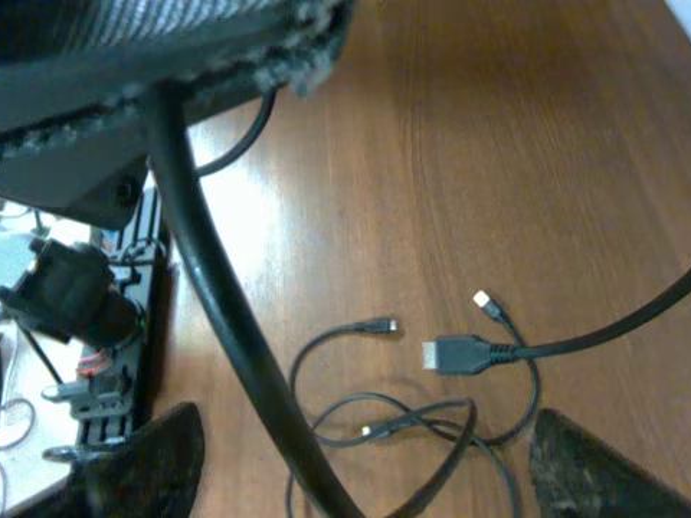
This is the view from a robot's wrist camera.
Input: State how much farther from the camera pixel x=511, y=266 is than pixel x=32, y=121.
Output: ~17 inches
Input: State how much farther from the camera pixel x=56, y=348 is than pixel x=176, y=478.
Output: ~18 inches
Input: State how much farther from the camera pixel x=550, y=42 is than pixel x=262, y=451.
Output: ~8 inches
Input: What's the z-distance of pixel x=598, y=217 from the camera?
Output: ~21 inches
Input: How much is the distance from pixel x=262, y=451 to pixel x=598, y=217?
Output: ~18 inches
